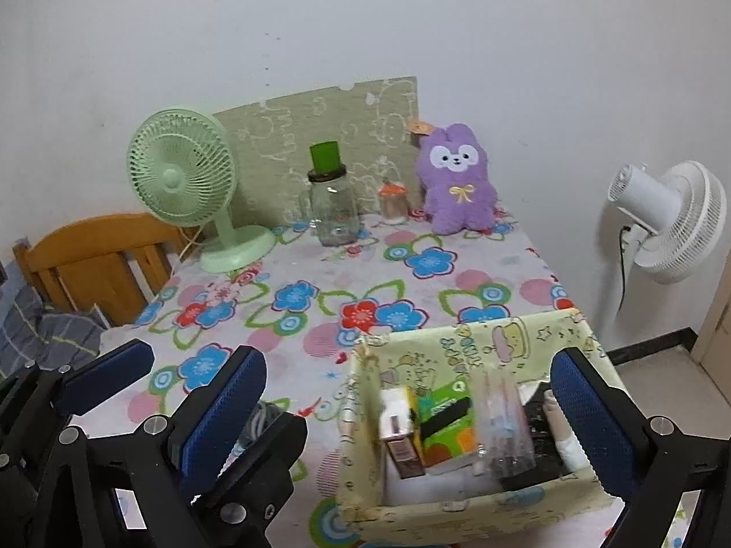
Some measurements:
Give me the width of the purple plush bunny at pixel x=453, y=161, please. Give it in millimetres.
120
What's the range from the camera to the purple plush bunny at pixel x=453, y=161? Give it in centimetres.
63.0
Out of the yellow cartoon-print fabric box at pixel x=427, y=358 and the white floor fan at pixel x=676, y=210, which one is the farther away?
white floor fan
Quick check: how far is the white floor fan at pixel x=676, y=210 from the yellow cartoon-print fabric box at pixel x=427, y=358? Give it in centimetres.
64.4
